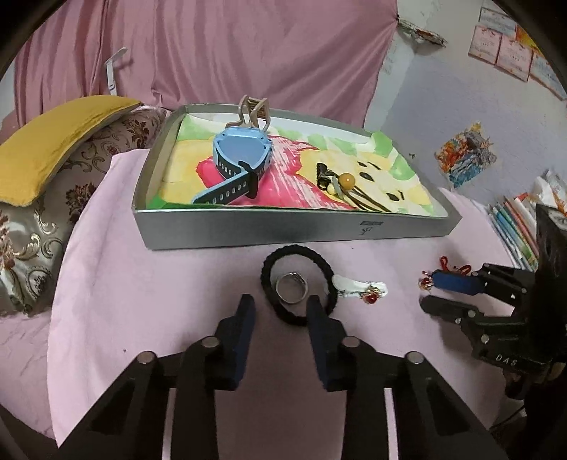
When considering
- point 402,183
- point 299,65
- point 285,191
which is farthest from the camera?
point 299,65

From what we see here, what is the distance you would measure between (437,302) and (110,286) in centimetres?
24.1

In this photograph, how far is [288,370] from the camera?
10.6 centimetres

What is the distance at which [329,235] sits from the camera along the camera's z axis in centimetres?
16.2

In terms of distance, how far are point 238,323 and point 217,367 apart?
2.5 cm

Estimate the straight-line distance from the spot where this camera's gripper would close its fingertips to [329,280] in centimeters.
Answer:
4.0

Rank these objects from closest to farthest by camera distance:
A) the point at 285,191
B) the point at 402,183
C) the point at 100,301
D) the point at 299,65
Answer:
the point at 100,301
the point at 285,191
the point at 402,183
the point at 299,65

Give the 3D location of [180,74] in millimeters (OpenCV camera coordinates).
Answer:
(-531, -920, 795)

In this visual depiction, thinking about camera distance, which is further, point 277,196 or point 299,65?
point 299,65

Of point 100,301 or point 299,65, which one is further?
point 299,65

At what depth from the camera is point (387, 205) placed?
227 mm

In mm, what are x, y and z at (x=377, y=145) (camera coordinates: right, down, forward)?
(182, -189, 348)

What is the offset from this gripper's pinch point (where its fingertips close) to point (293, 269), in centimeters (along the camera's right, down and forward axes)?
(0.9, -1.9, 1.8)

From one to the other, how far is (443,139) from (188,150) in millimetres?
1272

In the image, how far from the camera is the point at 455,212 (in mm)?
222

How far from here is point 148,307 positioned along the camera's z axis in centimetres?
10.8

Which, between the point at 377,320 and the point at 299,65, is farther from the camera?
the point at 299,65

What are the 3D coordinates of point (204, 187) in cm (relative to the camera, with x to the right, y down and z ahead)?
(-6.5, -5.1, 17.5)

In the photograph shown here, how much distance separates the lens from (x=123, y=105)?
0.438 m

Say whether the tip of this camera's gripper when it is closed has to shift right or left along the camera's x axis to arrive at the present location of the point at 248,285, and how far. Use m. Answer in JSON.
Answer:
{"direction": "left", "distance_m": 0.020}

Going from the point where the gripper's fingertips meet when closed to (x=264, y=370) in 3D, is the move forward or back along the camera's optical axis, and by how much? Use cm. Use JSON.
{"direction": "back", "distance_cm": 2.7}

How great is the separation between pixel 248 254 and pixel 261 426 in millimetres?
109

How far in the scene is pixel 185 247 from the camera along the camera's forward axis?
13.7 centimetres

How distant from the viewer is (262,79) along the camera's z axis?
3.041ft

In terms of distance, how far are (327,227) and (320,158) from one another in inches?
6.05

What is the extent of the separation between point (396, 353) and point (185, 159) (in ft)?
0.844

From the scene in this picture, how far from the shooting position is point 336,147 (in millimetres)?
315
